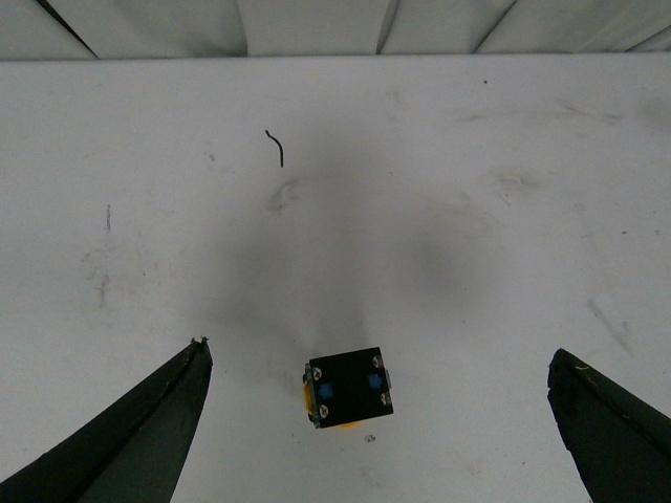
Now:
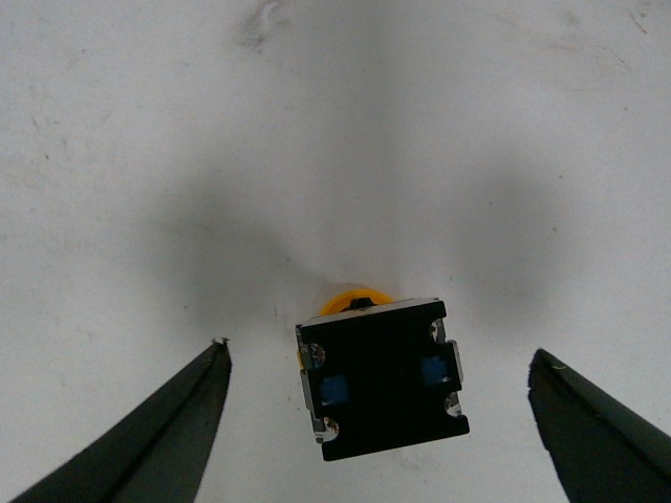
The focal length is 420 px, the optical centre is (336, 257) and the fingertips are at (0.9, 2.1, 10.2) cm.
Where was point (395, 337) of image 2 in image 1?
[355, 364]
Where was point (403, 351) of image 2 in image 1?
[359, 371]
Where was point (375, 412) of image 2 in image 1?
[346, 402]
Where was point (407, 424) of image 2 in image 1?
[362, 409]
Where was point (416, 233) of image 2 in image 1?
[375, 323]
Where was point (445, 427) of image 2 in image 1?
[380, 409]
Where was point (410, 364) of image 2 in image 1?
[363, 377]
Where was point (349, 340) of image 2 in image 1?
[333, 365]
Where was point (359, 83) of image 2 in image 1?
[339, 231]
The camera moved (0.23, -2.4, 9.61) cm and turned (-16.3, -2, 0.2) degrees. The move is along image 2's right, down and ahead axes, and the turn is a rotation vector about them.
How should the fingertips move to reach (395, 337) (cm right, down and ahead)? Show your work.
Match in image 1: (355, 364)
Lens distortion: small
With the camera's turn undone = (355, 364) rotated by (16.3, 2, -0.2) degrees = (369, 242)
Shift in y = 242 - 337 = -95 px
Pixels from centre = 242 - 257 = -15 px
Depth = (focal length * move down - pixels from centre * move ahead) / shift = (420 * (-2.4) - (-15) * 9.61) / (-95) = (-1008 - (-144.15)) / (-95) = -863.85 / (-95) = 9.1 cm
Right of the camera = (x - centre x) * depth / focal length = (395 - 336) * 9.1 / 420 = 1.3 cm
Down from the camera = (y - centre y) * depth / focal length = (337 - 257) * 9.1 / 420 = 1.7 cm
Offset = (right, down, depth) - fingertips = (1.3, 1.7, 9.1) - (0.9, 2.1, 10.2) = (0.4, -0.4, -1.1) cm
Would closing now pinch that exact spot? yes
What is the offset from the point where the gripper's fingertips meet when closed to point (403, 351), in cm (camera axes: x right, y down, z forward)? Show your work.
Match in image 1: (359, 371)
Lens distortion: small
With the camera's turn undone = (359, 371) rotated by (16.3, 2, -0.2) degrees = (373, 249)
Shift in y = 249 - 351 = -102 px
Pixels from centre = 249 - 257 = -8 px
Depth = (focal length * move down - pixels from centre * move ahead) / shift = (420 * (-2.4) - (-8) * 9.61) / (-102) = (-1008 - (-76.88)) / (-102) = -931.12 / (-102) = 9.1 cm
Right of the camera = (x - centre x) * depth / focal length = (403 - 336) * 9.1 / 420 = 1.5 cm
Down from the camera = (y - centre y) * depth / focal length = (351 - 257) * 9.1 / 420 = 2.0 cm
Offset = (right, down, depth) - fingertips = (1.5, 2.0, 9.1) - (0.9, 2.1, 10.2) = (0.6, -0.1, -1.1) cm
Would closing now pinch that exact spot? yes
